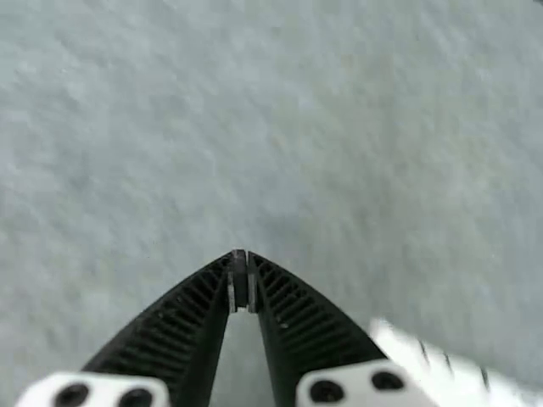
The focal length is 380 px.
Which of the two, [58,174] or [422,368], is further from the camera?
[422,368]

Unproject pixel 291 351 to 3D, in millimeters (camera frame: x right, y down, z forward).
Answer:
(7, 35, 87)

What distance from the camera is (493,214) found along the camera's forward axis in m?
0.205

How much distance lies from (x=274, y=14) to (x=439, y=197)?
4.82 inches

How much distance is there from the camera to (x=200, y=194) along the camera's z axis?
17.1 cm

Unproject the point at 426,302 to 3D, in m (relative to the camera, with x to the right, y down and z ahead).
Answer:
(0.083, 0.052, 0.194)

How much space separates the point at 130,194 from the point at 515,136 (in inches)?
7.94

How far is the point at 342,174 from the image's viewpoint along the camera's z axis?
0.187m

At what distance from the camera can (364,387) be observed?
7.3 cm

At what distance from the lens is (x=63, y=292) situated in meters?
0.156

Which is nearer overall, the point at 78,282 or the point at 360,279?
the point at 78,282

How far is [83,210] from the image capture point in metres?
0.159

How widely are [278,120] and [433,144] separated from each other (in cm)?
8.3

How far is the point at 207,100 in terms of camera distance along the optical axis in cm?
17.3

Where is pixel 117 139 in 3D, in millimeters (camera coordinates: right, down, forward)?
(-61, -25, 164)

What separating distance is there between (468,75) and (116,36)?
17.7 cm

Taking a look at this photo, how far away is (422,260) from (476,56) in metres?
0.114

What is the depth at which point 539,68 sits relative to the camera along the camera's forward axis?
217 millimetres

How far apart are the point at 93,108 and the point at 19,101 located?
2.8cm

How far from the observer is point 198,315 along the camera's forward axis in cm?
10.1
